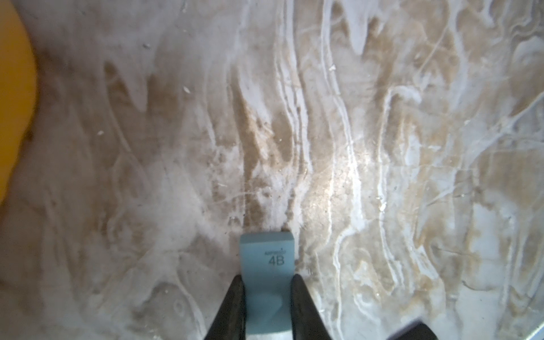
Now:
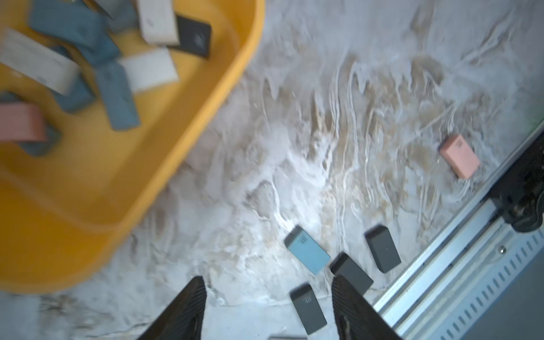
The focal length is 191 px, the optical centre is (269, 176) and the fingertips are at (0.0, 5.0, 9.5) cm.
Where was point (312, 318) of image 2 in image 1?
out of view
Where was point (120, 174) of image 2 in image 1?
out of view
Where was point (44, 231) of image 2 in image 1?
out of view
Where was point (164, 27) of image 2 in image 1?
out of view
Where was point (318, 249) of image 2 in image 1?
out of view
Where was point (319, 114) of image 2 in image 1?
[257, 125]
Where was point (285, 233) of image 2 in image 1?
out of view
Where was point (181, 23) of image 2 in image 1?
out of view
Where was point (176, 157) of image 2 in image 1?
out of view
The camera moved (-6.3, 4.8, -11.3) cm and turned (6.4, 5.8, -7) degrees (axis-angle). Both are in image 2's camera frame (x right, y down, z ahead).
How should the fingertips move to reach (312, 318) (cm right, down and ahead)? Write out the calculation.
Same point in image 1: out of view, so can't triangulate
Depth by eye ≈ 20.7 cm
Right of the camera ≈ 4.7 cm
Down from the camera ≈ 14.3 cm
Offset = (right, down, depth) − fingertips = (4.7, 14.3, 20.7) − (0.0, 5.0, 9.5) = (4.7, 9.3, 11.2) cm
Between the fingers? no
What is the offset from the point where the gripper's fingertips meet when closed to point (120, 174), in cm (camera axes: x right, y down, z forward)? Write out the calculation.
Same point in image 1: out of view, so can't triangulate
Depth by eye ≈ 17.1 cm
Right of the camera = (x − centre x) × depth / focal length = (120 − 269) × 17.1 / 191 = -13.3 cm
Down from the camera = (y − centre y) × depth / focal length = (174 − 176) × 17.1 / 191 = -0.2 cm
Offset = (right, down, depth) − fingertips = (-13.3, -0.2, 17.1) − (0.0, 5.0, 9.5) = (-13.3, -5.2, 7.6) cm
Between the fingers? no
